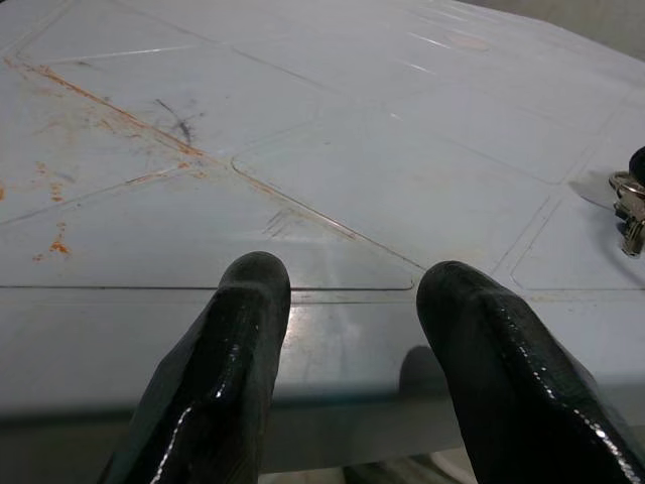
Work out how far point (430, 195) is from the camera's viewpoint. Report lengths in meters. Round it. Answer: 0.17 meters
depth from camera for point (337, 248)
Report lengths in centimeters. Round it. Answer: 14 centimeters
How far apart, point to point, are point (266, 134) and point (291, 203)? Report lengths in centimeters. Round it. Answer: 5 centimeters
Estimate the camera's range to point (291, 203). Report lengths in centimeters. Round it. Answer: 15 centimeters
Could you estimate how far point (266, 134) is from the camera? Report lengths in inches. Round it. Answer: 7 inches
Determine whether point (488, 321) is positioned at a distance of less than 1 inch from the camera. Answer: no
